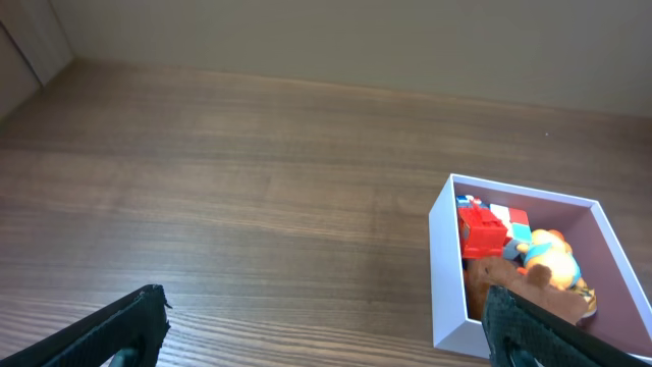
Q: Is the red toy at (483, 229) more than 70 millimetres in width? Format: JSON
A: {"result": false}
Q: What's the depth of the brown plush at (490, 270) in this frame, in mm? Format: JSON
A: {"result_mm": 364}
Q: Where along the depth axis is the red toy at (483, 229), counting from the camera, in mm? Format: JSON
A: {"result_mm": 374}
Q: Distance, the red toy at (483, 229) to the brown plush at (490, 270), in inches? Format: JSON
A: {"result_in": 1.8}
